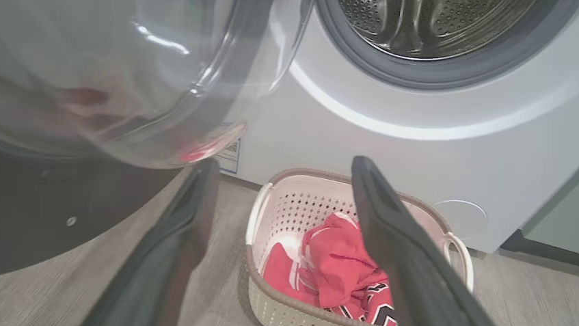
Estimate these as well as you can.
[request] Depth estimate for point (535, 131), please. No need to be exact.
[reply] 48 cm
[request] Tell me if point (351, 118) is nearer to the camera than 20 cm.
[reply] No
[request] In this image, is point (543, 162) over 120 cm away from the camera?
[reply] No
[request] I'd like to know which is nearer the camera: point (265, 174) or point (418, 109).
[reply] Point (418, 109)
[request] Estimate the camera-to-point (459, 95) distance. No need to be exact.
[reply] 49 cm
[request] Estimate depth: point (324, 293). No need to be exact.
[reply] 46 cm
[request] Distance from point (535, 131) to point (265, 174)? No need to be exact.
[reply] 46 cm
